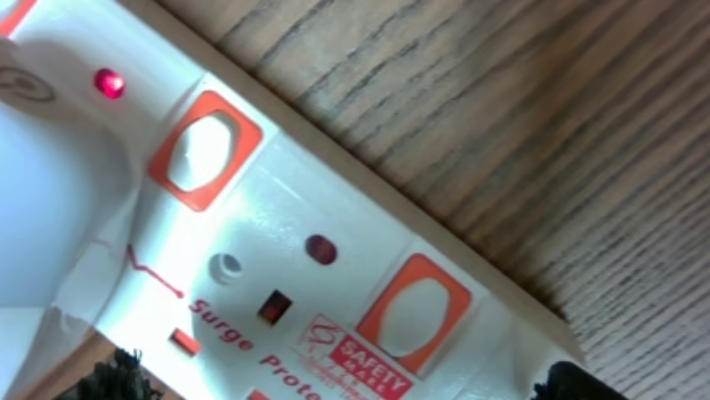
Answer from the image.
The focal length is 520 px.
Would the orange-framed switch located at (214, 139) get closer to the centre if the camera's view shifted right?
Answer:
no
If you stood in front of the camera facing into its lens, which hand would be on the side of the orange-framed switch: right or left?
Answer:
right
